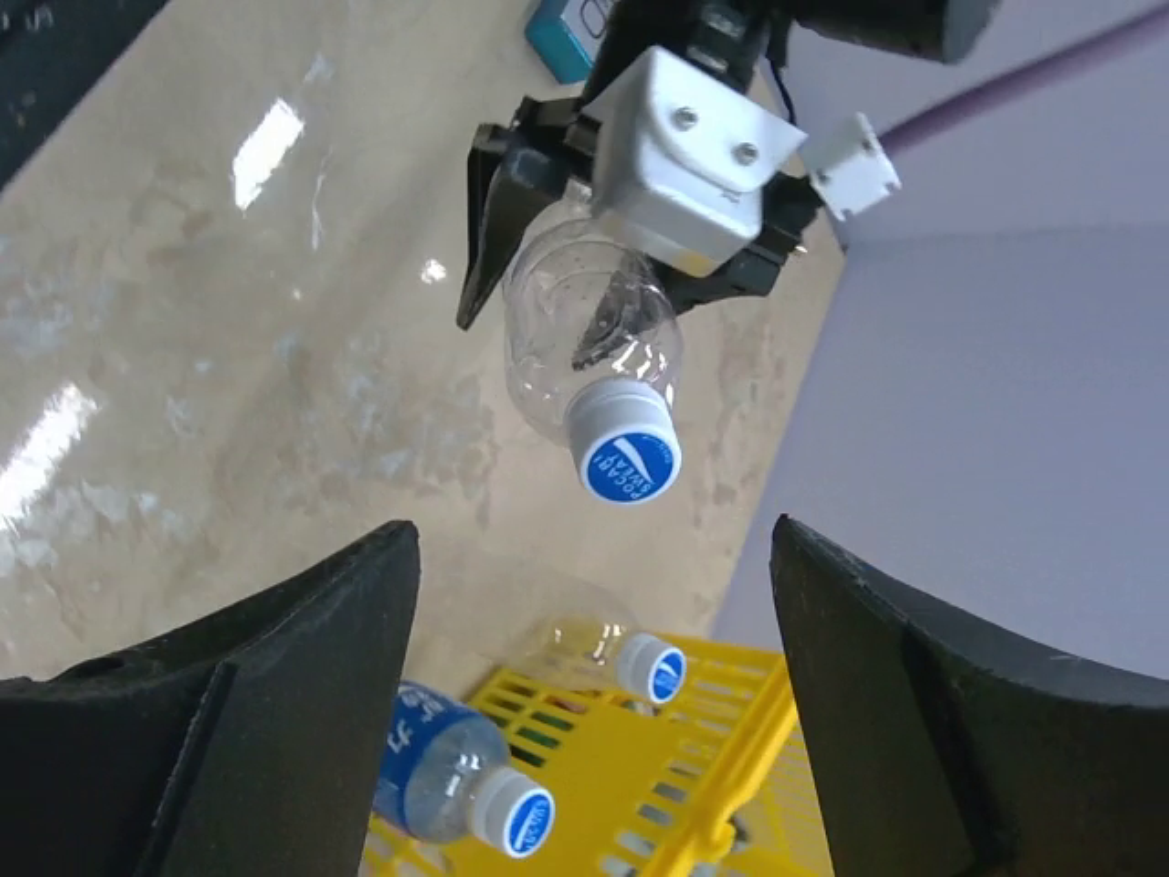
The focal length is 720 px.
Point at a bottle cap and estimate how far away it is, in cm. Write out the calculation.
Position in the image: (618, 424)
Endpoints: (604, 380), (642, 502)
Apparent span = √((642 − 604)² + (502 − 380)²) = 128 px
Real span ≈ 3.7 cm
Distance = focal length × real span ÷ apparent span = 720 × 3.7 ÷ 128 = 20.8 cm
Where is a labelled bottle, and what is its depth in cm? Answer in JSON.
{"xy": [594, 337], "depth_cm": 21.5}
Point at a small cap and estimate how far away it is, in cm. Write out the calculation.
Position in the image: (651, 665)
Endpoints: (621, 653), (682, 684)
Apparent span = √((682 − 621)² + (684 − 653)²) = 68 px
Real span ≈ 3.5 cm
Distance = focal length × real span ÷ apparent span = 720 × 3.5 ÷ 68 = 37.1 cm
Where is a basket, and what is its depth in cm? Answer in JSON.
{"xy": [651, 784], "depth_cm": 40.4}
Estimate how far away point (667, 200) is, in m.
0.180
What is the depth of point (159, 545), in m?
0.376
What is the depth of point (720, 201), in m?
0.184
